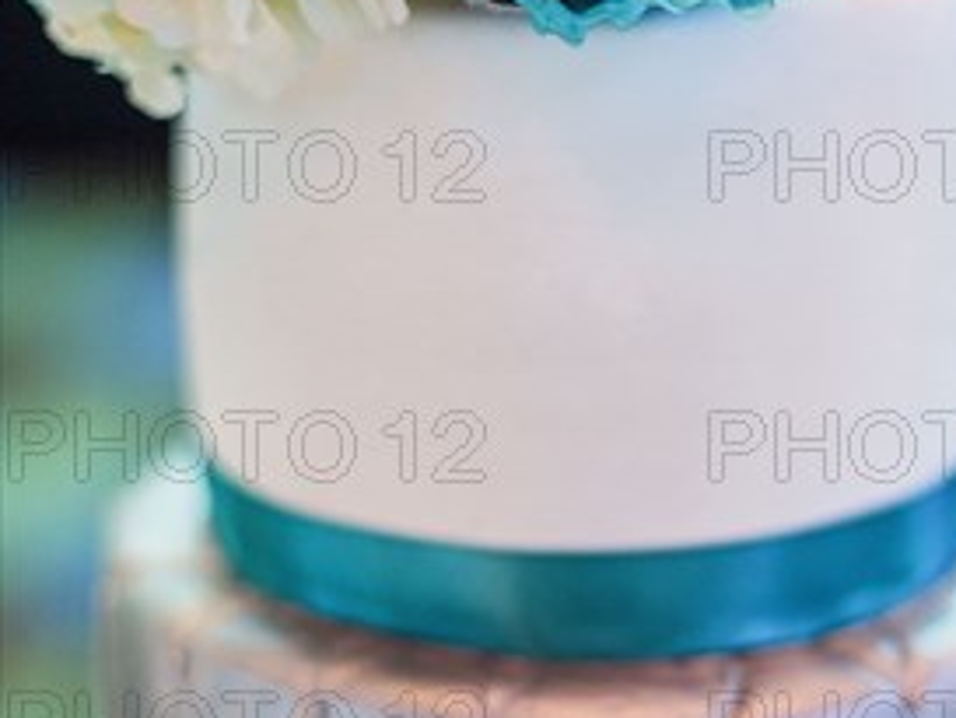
Q: Not the length, the width: how wide is the teal satin ribbon at (604, 579) in centimetres? No need to be exact. Leave out the unit.
A: 2
Q: What size is the teal satin ribbon at (604, 579) along its longest edge in centimetres? No need to be exact. Leave out the unit.
A: 14
